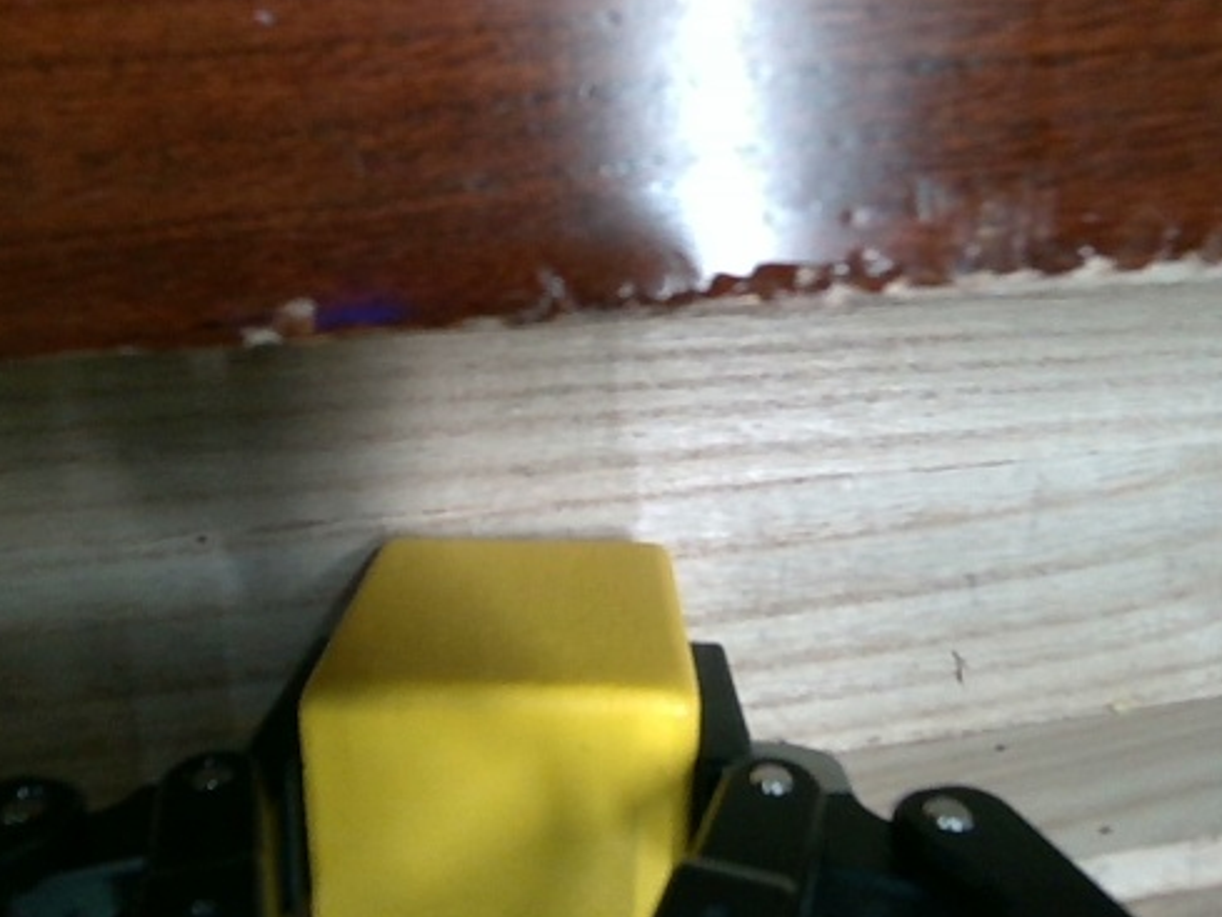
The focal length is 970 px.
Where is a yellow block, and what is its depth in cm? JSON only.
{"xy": [501, 703], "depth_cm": 11.7}
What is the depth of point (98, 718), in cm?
16.2
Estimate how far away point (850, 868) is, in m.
0.10
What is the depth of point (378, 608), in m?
0.14
